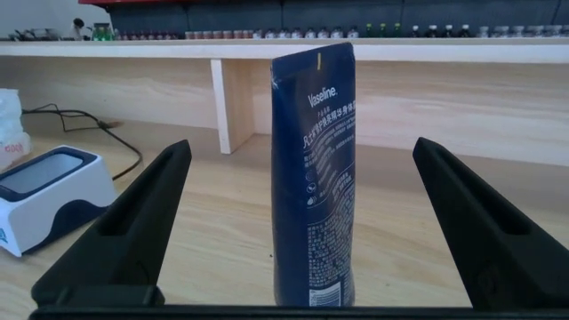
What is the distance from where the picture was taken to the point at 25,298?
0.260 meters

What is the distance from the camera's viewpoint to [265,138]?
560 mm

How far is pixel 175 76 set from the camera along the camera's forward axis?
0.602 m

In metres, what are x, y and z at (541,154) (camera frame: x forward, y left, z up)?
(0.428, -0.385, 0.008)

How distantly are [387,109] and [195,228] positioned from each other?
348 mm

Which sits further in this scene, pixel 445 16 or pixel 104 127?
pixel 445 16

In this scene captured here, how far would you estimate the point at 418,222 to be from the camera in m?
0.328

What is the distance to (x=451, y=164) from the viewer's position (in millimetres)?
97

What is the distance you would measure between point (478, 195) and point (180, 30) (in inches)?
100.66

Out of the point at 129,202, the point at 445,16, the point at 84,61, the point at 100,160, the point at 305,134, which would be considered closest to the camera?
the point at 129,202

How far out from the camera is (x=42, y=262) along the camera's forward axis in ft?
0.969

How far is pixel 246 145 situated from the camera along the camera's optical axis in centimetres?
53.3

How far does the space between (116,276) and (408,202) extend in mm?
355

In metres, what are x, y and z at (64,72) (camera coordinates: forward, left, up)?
(0.718, 0.543, 0.217)

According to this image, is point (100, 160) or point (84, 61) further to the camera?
point (84, 61)

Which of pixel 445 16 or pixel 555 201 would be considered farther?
pixel 445 16

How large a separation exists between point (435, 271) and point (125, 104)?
0.706 meters

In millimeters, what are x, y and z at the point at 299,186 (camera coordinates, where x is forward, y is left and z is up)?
(130, -7, -12)

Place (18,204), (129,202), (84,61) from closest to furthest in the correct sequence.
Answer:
(129,202) → (18,204) → (84,61)

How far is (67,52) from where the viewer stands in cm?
54.8

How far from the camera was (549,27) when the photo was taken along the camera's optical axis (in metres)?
1.420

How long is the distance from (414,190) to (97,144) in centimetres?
57.5

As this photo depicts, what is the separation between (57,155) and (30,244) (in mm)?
123
